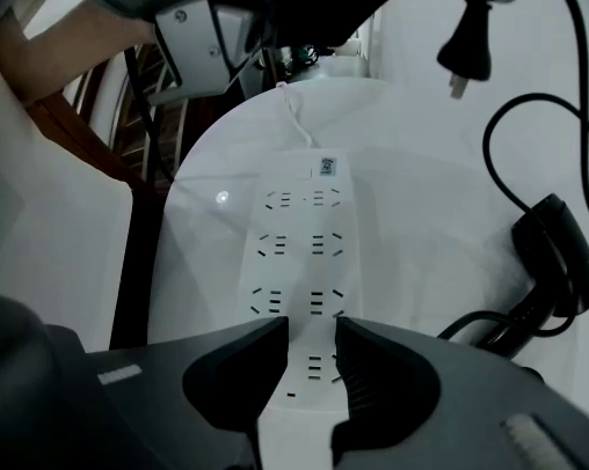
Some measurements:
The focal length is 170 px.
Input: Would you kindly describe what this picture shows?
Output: A gripper with dark jaws is held over a white power strip on a white table, with a black plug hanging from above and a black corded object to the right.
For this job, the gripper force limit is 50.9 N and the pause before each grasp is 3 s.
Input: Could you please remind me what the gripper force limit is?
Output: 50.9 N
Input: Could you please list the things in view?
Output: Power strip, table, black plug, black cable, black corded object, gripper jaws
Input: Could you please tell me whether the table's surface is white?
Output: Yes, it is.
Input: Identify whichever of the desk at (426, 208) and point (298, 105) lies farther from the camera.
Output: point (298, 105)
